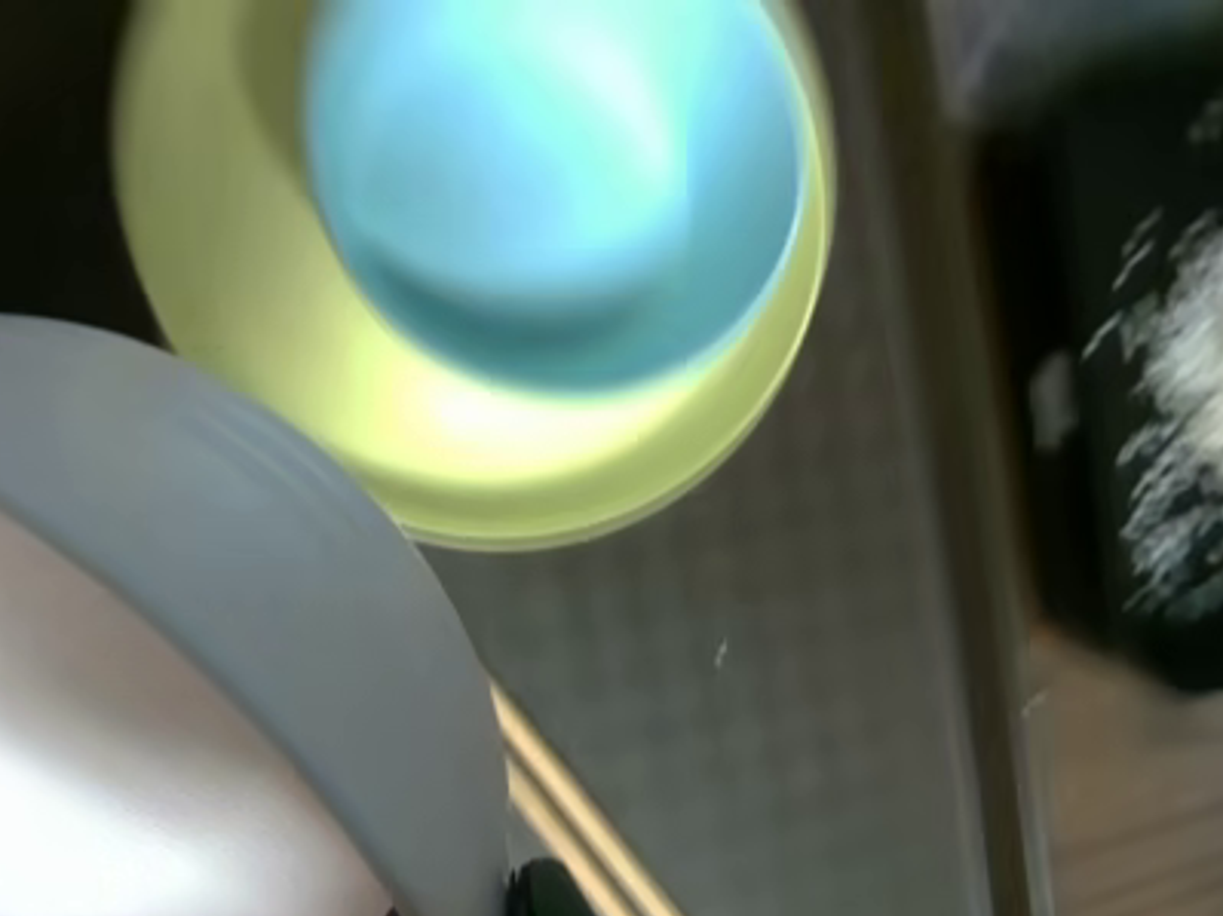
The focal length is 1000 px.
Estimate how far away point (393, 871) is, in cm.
6.7
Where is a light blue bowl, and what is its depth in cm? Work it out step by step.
Position in the image: (562, 157)
Edge pixels: (317, 194), (801, 194)
Size in pixels = 801 - 317 = 484 px
True size: about 12.5 cm
Depth = focal length * true size / size in pixels = 1000 * 12.5 / 484 = 25.8 cm
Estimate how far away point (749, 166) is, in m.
0.263
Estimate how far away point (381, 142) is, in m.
0.263
